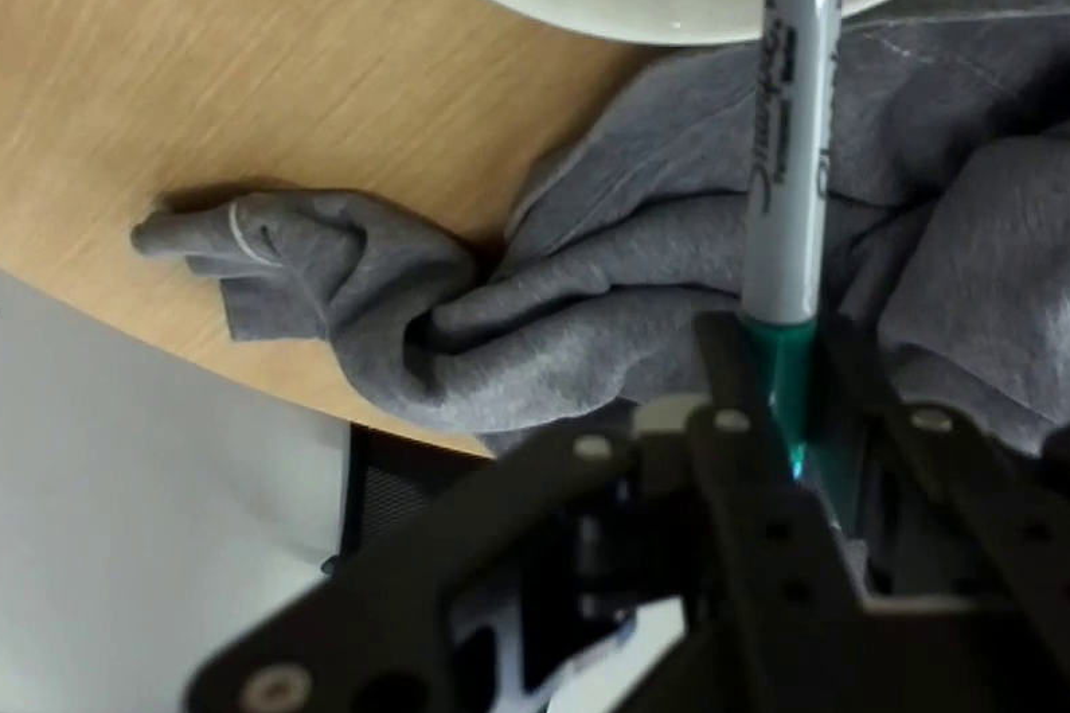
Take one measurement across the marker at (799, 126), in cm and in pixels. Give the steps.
Real size: about 1.1 cm
Endpoints: (754, 123), (829, 129)
Apparent size = sqrt((829 - 754)^2 + (129 - 123)^2) = 75 px
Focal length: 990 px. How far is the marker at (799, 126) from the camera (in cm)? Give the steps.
Distance = focal length * real size / apparent size = 990 * 1.1 / 75 = 14.5 cm
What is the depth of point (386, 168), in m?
0.34
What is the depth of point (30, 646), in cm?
114.7
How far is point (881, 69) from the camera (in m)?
0.27
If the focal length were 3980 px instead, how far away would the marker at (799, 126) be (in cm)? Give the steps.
Distance = focal length * real size / apparent size = 3980 * 1.1 / 75 = 58.4 cm
